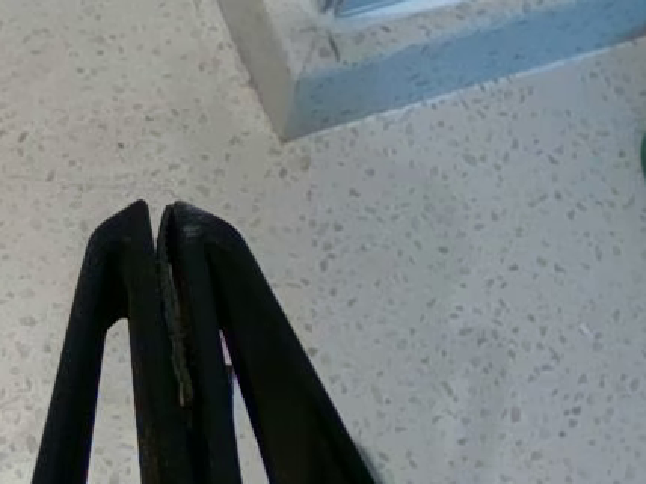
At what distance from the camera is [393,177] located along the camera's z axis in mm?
343

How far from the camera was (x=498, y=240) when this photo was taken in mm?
341

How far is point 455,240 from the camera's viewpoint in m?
0.338

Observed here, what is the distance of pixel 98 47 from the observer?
344 millimetres

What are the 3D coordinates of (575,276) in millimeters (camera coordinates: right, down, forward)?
(77, 11, 341)

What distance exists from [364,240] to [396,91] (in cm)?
5.2

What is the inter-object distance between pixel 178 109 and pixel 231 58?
0.028 meters

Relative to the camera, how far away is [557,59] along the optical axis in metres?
0.368

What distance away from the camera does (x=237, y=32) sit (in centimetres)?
34.7

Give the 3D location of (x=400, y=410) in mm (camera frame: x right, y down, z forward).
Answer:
(22, 52, 313)

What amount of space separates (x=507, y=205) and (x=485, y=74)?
47mm

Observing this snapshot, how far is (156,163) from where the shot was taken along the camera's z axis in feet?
1.085

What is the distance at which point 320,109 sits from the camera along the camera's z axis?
33.1 cm

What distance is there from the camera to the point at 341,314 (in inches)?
12.67

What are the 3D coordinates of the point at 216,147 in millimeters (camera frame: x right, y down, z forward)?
(-38, -33, 337)
